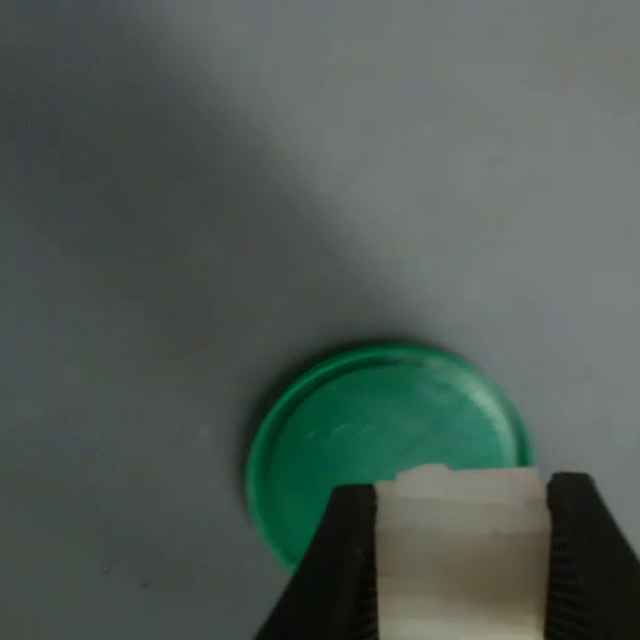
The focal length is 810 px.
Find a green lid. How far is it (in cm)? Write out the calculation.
Pixel: (382, 446)
Opposite edges: (244, 488), (489, 380)
Size in pixels = √((489 − 244)² + (488 − 380)²) = 268 px
True size ≈ 7.8 cm
Depth = focal length × true size ÷ size in pixels = 810 × 7.8 ÷ 268 = 23.6 cm
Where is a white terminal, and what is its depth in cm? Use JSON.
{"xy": [458, 539], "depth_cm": 11.1}
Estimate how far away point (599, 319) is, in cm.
24.1
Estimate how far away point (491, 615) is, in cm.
11.4
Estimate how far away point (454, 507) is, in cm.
11.4
